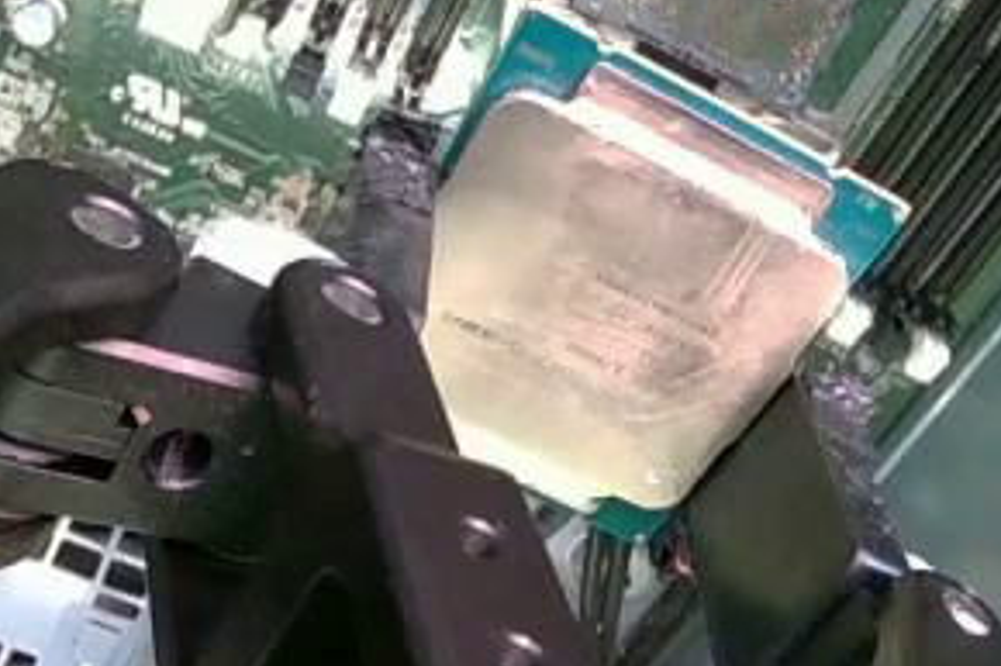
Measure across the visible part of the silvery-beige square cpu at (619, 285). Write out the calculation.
True size ≈ 4.2 cm
Edge pixels: (443, 180), (778, 381)
Apparent size = sqrt((778 - 443)^2 + (381 - 180)^2) = 391 px
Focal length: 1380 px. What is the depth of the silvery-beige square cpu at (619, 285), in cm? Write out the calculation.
Depth = focal length * true size / apparent size = 1380 * 4.2 / 391 = 14.8 cm
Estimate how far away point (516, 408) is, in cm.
15.1
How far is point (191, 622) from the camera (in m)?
0.107
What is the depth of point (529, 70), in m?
0.140
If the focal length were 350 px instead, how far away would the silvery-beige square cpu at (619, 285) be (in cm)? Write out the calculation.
Depth = focal length * true size / apparent size = 350 * 4.2 / 391 = 3.8 cm
